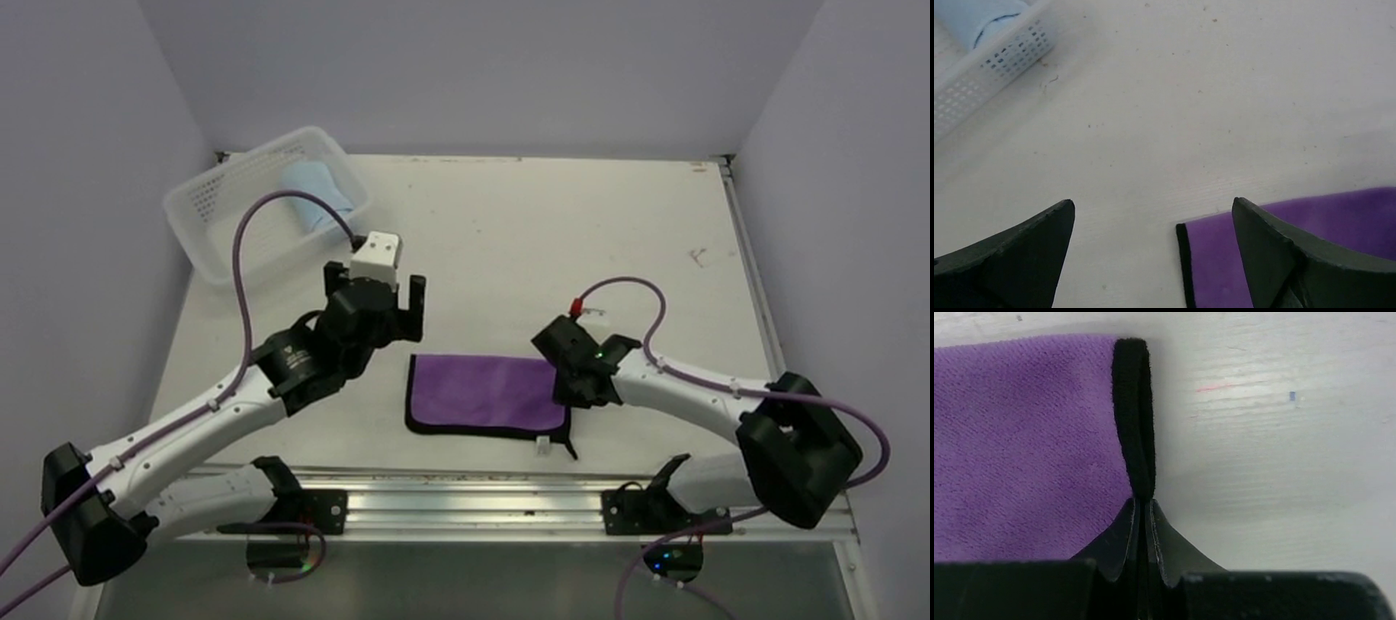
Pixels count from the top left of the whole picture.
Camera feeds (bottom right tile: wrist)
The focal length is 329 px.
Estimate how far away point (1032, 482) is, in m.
0.149
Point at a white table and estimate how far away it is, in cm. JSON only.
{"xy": [1273, 388], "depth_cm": 13.4}
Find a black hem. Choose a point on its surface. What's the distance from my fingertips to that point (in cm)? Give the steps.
Where the fingertips would meet: at (1142, 507), depth ≈ 14.9 cm
Black hem: at (1132, 405), depth ≈ 12.5 cm
Ahead = object depth - fingertip depth = 12.5 - 14.9 = -2.4 cm
Right of the fingertips ≈ -0.4 cm
Down from the fingertips ≈ -4.2 cm
Straight-line distance = sqrt(ahead^2 + right^2 + down^2) = sqrt((-2.4)^2 + (-0.4)^2 + (-4.2)^2) = 4.9 cm
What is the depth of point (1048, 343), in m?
0.123
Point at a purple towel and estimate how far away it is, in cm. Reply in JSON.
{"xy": [998, 429], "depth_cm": 13.9}
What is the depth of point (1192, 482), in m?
0.154
